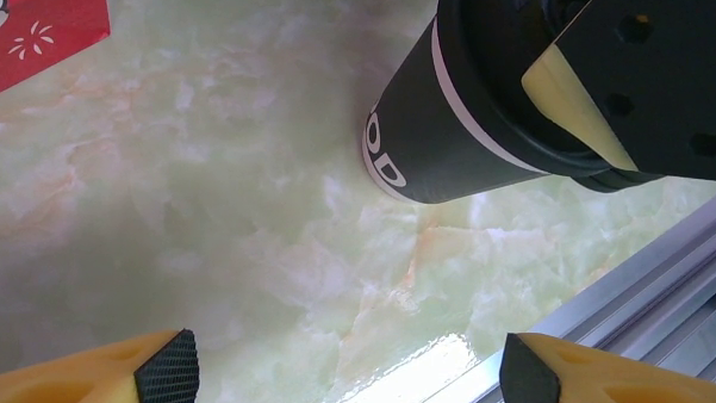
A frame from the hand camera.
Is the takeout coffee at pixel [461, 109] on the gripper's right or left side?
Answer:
Right.
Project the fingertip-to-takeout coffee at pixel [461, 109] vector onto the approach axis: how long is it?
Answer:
7.3 cm.
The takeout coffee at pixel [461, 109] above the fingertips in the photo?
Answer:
Yes.
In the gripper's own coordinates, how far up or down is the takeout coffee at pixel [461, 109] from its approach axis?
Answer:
1.9 cm up.
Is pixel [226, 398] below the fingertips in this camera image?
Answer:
Yes.
